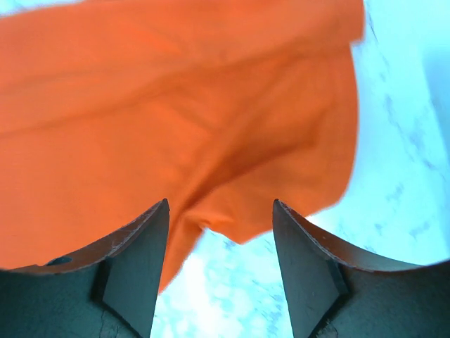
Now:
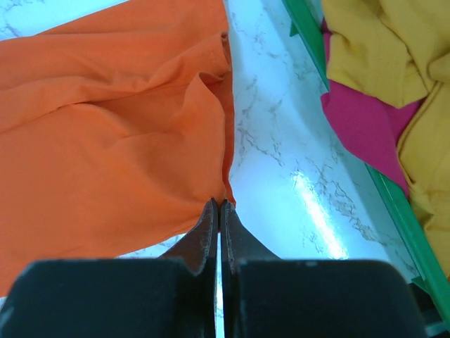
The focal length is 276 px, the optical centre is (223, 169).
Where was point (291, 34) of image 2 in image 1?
out of view
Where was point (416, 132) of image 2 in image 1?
out of view
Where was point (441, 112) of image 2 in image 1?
out of view
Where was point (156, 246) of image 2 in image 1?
out of view
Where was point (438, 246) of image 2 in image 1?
out of view
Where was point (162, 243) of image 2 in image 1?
out of view
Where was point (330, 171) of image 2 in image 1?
out of view
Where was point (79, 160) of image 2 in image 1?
hidden
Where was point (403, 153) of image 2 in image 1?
out of view
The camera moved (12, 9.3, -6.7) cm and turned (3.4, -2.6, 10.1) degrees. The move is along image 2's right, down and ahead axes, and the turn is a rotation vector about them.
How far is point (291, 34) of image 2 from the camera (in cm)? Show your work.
Match in image 1: out of view, so can't triangulate
Depth by eye ≈ 25.3 cm
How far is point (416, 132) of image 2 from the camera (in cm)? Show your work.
Match in image 1: out of view, so can't triangulate
Depth by eye ≈ 19.5 cm
